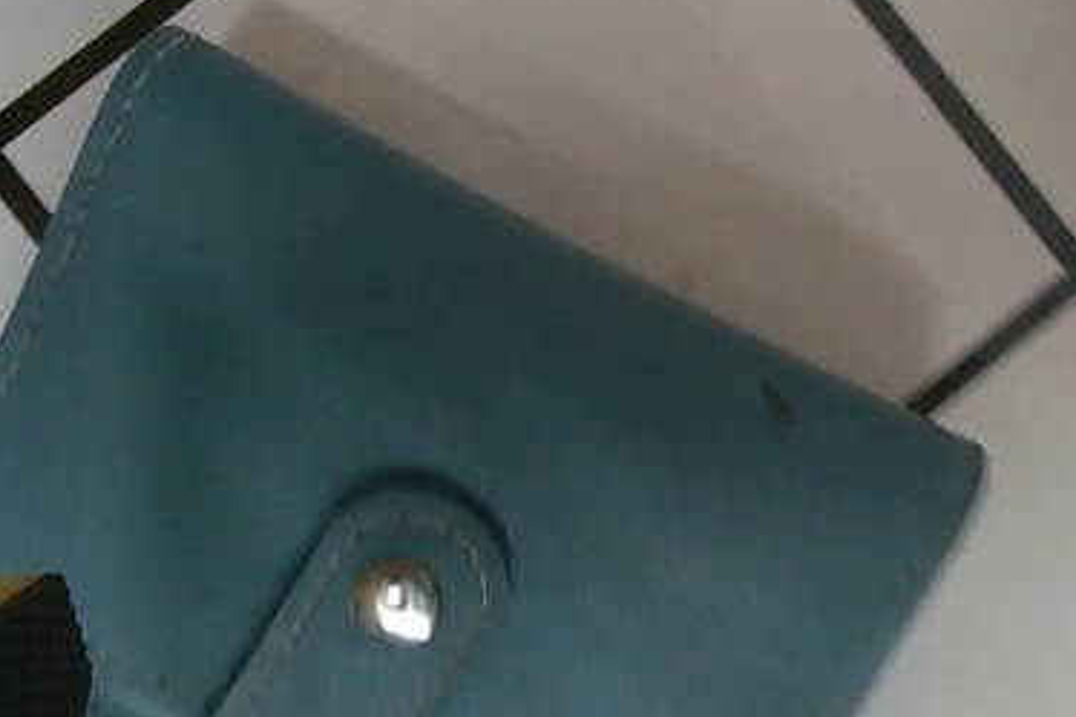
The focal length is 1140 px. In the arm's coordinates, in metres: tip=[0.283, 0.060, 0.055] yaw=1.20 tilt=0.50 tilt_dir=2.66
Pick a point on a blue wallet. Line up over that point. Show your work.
Blue wallet: pixel (493, 580)
Where the gripper would land: (611, 545)
Error right in the picture ≈ -0.012 m
Error up in the picture ≈ -0.004 m
Picture right, in the arm's axes = (cos(yaw), sin(yaw)) = (cos(1.20), sin(1.20)) = (0.362, 0.932)
Picture up, in the arm's axes = (-sin(yaw), cos(yaw)) = (-0.932, 0.362)
Move = error right · picture right + error up · picture up = -0.012 · (0.362, 0.932) + (-0.004) · (-0.932, 0.362) = (-0.001, -0.013) m
Target = tip + move = (0.283, 0.060) + (-0.001, -0.013) = (0.282, 0.047) m
Length of the move = √((-0.001)² + (-0.013)²) = 0.013 m
Already lined up (within 0.02 m)? 0.013 < 0.02, so yes
